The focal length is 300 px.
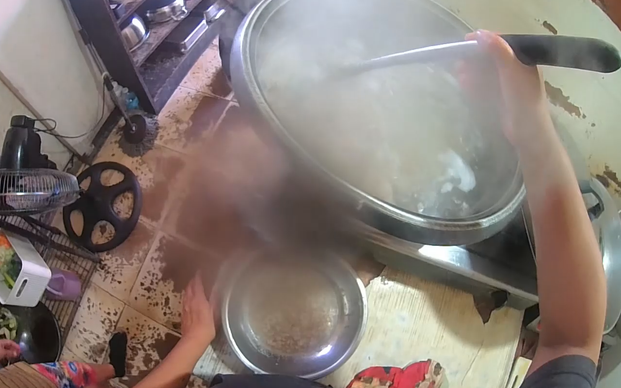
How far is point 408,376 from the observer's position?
49.9cm

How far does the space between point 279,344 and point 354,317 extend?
146 mm

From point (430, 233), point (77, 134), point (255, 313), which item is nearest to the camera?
point (430, 233)

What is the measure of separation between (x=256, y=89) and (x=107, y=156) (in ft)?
5.030

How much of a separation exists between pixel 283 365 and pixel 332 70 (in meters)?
0.508

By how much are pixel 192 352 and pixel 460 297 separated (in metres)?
0.565

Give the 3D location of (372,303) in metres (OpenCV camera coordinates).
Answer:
(0.128, 0.214, 0.559)

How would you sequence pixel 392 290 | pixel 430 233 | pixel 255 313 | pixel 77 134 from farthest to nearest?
pixel 77 134 → pixel 392 290 → pixel 255 313 → pixel 430 233

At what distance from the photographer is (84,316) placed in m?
1.097

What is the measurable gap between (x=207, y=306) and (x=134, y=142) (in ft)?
4.415

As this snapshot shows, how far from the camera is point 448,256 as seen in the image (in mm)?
489

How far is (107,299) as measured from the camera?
1162mm

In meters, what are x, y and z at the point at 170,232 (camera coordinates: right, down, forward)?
(-0.692, 0.190, 1.360)

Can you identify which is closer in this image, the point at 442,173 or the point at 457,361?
the point at 442,173

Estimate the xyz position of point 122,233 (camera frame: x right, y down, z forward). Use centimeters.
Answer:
(-94.5, 19.5, 129.0)

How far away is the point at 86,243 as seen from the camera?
1.205 m

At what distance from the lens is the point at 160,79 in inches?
58.99

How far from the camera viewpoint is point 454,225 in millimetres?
299

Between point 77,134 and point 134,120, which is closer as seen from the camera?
point 77,134

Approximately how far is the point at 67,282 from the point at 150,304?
453mm

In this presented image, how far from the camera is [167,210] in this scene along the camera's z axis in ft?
4.686

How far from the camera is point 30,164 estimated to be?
732 millimetres

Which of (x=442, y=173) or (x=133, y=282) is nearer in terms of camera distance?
(x=442, y=173)
